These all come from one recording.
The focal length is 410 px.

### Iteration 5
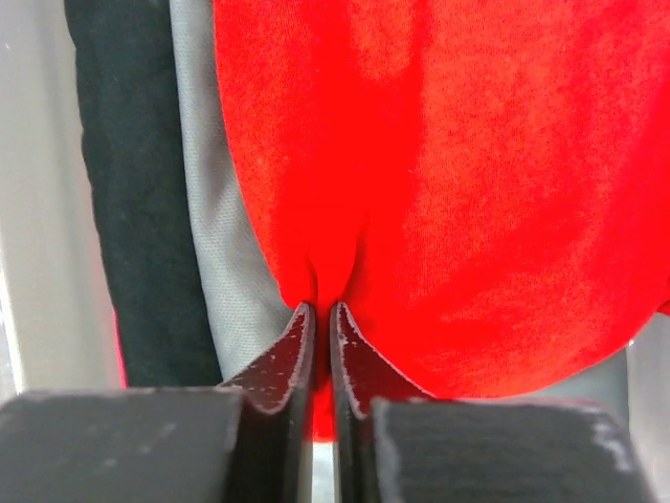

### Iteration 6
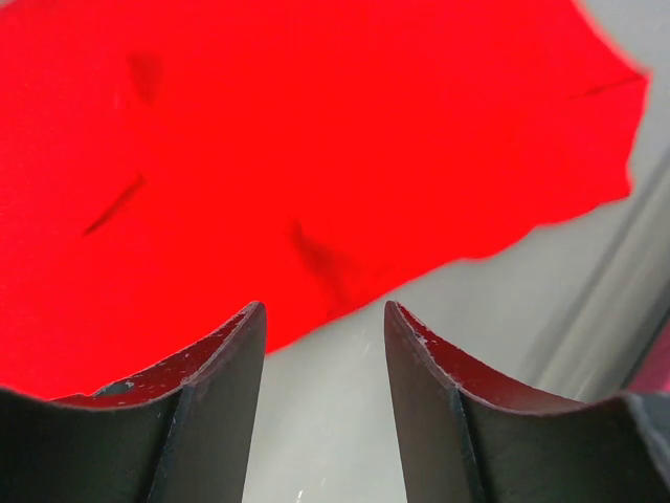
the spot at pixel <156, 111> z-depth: 20.5 cm
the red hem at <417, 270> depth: 22.5 cm
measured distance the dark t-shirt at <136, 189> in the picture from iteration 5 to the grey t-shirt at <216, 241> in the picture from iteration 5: 3.8 cm
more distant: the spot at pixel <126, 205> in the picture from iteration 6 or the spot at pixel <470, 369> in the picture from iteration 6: the spot at pixel <126, 205> in the picture from iteration 6
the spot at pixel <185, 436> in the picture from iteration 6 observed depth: 6.5 cm
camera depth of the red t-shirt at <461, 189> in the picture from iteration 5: 15.2 cm
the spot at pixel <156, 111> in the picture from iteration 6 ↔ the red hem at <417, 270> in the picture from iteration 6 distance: 15.9 cm
